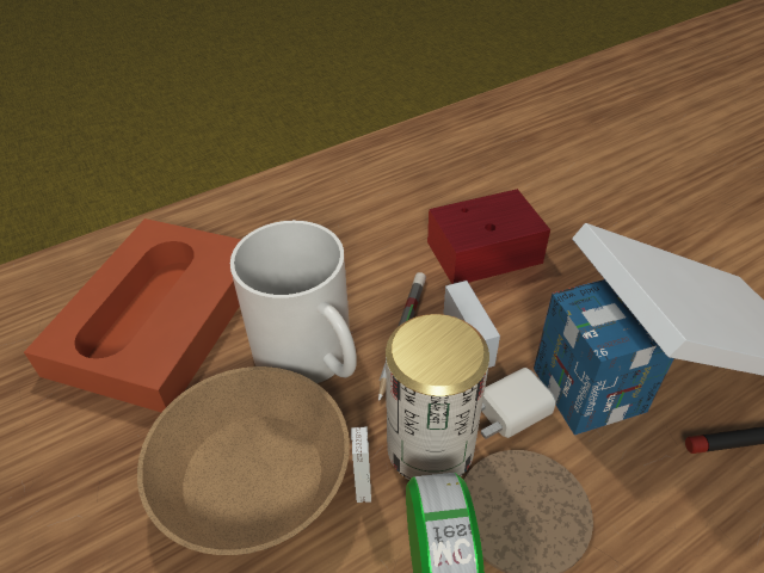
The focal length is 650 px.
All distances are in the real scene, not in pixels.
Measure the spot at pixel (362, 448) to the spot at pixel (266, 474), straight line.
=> 0.101 meters
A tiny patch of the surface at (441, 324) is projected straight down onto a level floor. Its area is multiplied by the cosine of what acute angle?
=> 0 degrees
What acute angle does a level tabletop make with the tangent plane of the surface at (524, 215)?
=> 0 degrees
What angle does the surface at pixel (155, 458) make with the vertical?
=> 27 degrees
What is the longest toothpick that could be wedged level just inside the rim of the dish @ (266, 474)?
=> 0.140 meters
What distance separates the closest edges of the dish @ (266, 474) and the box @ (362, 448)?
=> 0.003 meters
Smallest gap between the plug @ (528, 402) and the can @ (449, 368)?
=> 0.003 meters
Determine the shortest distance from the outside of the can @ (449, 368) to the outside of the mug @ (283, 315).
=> 0.037 meters
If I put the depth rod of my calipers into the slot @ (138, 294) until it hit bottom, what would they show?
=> 0.028 meters
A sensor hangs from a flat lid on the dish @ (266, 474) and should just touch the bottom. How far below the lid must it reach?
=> 0.035 meters
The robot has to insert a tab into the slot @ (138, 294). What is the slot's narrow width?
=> 0.048 meters
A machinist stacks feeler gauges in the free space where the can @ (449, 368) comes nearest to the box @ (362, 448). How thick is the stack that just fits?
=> 0.019 meters
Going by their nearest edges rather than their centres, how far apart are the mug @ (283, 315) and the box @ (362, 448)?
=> 0.063 meters
